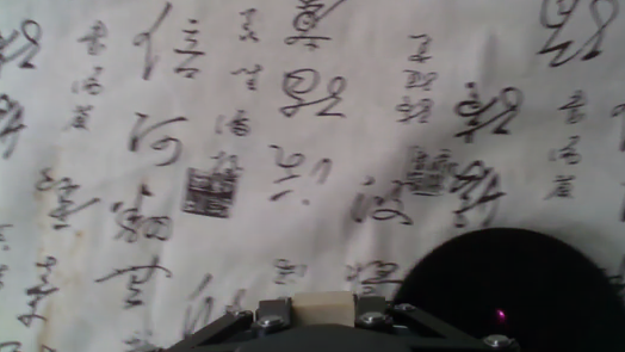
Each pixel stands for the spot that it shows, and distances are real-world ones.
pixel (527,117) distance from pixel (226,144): 0.188 metres
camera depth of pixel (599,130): 0.327 metres
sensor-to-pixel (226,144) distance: 0.341 metres
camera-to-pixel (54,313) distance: 0.345 metres
